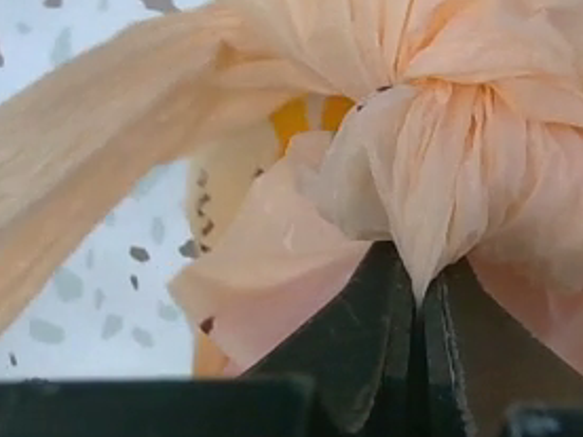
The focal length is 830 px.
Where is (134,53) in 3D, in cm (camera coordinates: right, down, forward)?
(-3.0, -3.2, 16.4)

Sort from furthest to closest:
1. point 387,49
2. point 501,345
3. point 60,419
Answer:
point 387,49
point 501,345
point 60,419

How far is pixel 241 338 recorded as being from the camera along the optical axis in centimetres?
16.7

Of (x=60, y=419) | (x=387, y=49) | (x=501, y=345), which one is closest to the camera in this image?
(x=60, y=419)

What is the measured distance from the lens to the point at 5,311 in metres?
0.179

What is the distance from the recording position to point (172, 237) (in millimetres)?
350

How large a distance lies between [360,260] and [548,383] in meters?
0.054

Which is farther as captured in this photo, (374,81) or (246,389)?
(374,81)

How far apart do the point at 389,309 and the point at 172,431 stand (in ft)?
0.238

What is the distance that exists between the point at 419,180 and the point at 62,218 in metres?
0.082

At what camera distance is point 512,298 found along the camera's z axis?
127 mm

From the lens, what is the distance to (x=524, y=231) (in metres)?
0.120

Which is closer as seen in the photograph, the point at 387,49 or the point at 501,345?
the point at 501,345

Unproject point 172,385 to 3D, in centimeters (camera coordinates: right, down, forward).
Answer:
(-0.5, 0.7, 3.7)

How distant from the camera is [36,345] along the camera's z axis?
1.313 feet

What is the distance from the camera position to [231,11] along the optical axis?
0.503 ft

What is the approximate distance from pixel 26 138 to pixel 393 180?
8.1cm

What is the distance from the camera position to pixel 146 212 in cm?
35.6

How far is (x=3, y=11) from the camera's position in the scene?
1.275 ft

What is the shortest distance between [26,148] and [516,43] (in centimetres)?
9.7

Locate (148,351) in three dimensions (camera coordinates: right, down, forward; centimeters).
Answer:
(-5.8, 5.4, 36.5)

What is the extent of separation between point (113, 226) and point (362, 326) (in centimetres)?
28.0

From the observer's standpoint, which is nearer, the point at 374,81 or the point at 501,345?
the point at 501,345
